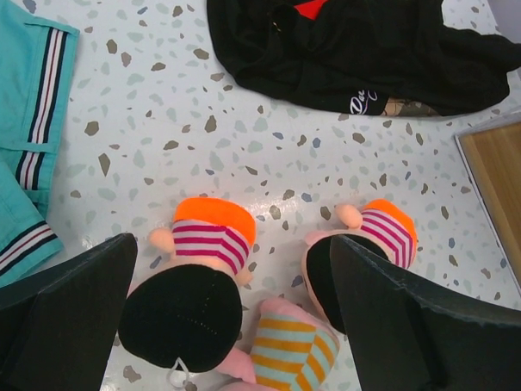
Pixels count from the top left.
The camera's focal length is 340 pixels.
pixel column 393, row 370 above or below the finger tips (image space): Below.
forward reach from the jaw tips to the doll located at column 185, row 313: 2.7 centimeters.
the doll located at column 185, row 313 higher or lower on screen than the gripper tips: Lower.
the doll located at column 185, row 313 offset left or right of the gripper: Left by 4.6 centimeters.
